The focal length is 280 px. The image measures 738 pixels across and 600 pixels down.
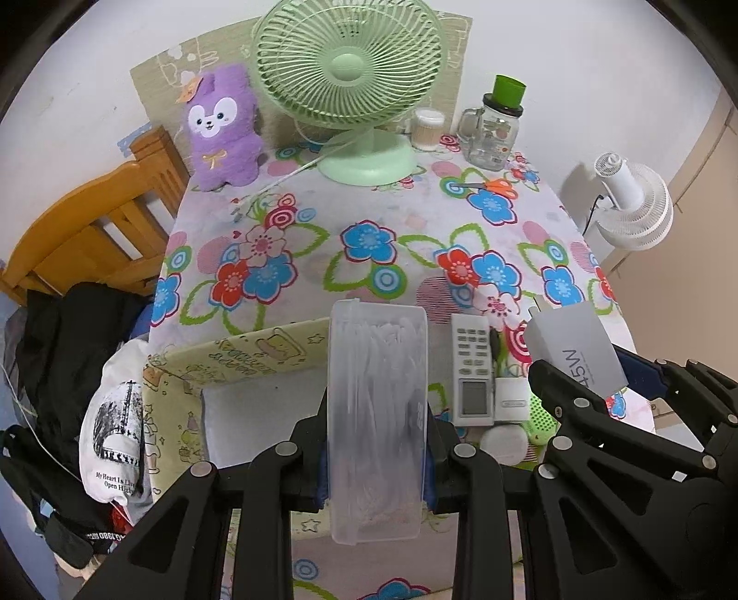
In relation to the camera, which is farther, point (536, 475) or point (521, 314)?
point (521, 314)

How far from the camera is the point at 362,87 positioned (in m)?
0.23

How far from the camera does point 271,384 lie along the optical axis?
0.28 m

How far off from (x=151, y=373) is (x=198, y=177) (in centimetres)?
38.3

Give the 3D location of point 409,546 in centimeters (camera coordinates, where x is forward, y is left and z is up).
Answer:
(22.0, -3.9, -22.8)

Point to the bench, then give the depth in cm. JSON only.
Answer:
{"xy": [322, 276], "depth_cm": 34.3}

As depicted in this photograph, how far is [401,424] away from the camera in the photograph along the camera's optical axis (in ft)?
0.28

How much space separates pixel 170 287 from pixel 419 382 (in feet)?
1.32

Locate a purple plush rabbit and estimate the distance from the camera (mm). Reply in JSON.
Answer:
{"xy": [221, 129], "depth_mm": 321}

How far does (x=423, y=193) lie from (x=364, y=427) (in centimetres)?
41.1

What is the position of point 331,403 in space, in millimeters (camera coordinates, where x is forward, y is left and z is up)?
(83, 12, -25)

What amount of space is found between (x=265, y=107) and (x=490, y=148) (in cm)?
41.3

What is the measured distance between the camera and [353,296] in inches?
13.06

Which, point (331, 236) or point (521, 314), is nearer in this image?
point (521, 314)

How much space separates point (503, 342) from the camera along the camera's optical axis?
12.22 inches

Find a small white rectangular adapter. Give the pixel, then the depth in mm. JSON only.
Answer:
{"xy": [511, 401], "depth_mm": 256}

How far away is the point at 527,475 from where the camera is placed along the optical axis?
0.221ft

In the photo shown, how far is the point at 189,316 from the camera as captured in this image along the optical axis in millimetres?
319

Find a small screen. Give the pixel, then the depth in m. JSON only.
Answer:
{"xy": [474, 399], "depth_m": 0.267}

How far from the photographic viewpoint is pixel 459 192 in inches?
16.36

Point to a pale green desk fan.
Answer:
(350, 78)

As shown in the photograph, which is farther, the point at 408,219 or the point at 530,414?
the point at 408,219
